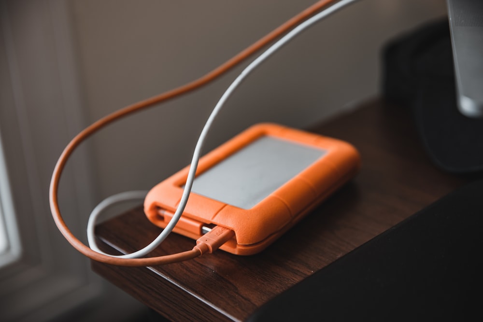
[request] Report the longest visible dimension of the orange external hard drive. In cm, please.
[reply] 15.3 cm.
[request] Grasp planning: width of the orange external hard drive, in cm?
[reply] 7.9 cm.
[request] distance camera the orange external hard drive
In cm, please.
[reply] 54.7 cm.
